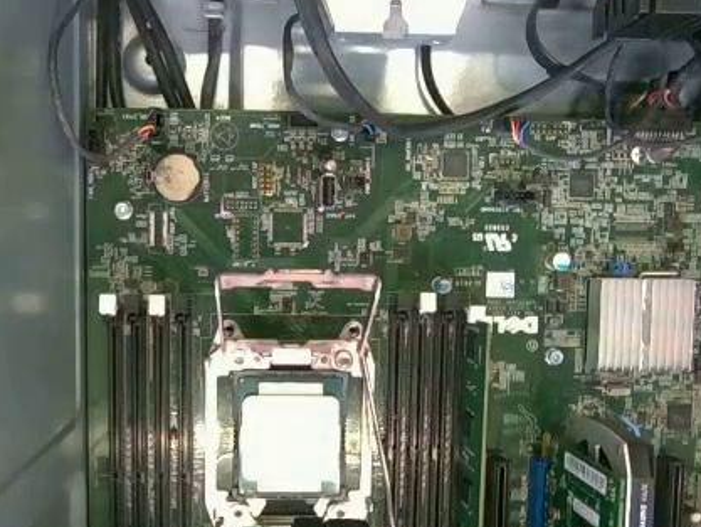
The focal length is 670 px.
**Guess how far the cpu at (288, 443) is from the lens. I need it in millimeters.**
About 294 millimeters.

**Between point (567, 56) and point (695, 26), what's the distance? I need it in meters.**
About 0.081 meters.

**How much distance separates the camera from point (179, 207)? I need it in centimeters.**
About 29.3 centimeters.

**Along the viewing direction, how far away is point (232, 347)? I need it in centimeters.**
About 29.5 centimeters.

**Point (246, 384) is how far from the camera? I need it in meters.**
About 0.293 meters.

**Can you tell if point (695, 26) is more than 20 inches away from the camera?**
No.

